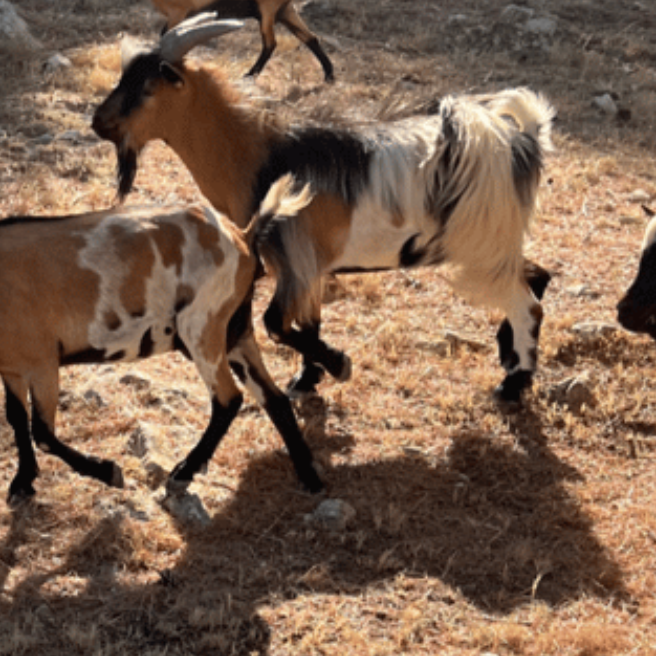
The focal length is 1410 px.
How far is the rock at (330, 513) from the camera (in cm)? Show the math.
Edges: (305, 515), (355, 515)
True size ~ 22.1 cm
Apparent size = 355 - 305 = 50 px
Depth = focal length * true size / apparent size = 1410 * 22.1 / 50 = 623.2 cm
